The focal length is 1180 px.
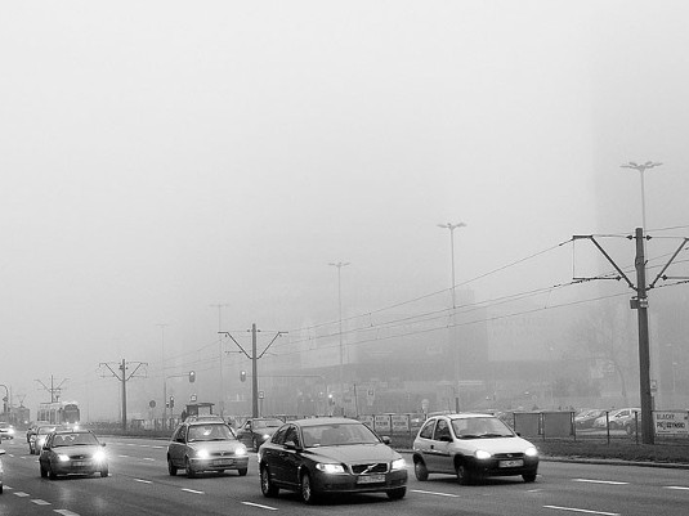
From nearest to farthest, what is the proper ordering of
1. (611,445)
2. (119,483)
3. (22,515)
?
(22,515) < (119,483) < (611,445)

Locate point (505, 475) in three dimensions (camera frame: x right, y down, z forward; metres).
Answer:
(3.40, 4.60, 24.90)

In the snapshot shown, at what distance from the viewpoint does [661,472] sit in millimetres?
28897

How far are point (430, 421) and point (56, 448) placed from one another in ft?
43.0

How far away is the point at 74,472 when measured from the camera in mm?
34346

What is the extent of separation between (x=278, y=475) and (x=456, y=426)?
4.75 meters

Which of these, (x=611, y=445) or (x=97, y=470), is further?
(x=611, y=445)

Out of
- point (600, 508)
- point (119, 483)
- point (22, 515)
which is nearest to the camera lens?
point (600, 508)

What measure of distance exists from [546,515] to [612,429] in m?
45.5

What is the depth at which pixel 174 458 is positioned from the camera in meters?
34.0

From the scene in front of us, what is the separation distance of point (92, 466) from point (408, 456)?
41.7ft

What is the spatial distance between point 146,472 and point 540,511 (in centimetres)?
2072

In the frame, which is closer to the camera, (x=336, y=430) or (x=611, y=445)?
(x=336, y=430)

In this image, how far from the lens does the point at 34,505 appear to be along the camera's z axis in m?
24.5

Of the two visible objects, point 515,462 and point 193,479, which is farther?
point 193,479

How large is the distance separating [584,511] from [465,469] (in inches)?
289

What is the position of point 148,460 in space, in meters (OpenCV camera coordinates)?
(-7.91, 8.17, 47.32)

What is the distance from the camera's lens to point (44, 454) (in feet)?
117

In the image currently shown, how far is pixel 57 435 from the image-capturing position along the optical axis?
3564 centimetres

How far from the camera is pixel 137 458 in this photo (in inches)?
1923

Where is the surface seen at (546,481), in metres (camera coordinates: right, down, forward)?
(4.39, 4.86, 25.59)

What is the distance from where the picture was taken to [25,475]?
3864 cm

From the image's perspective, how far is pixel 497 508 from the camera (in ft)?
62.7
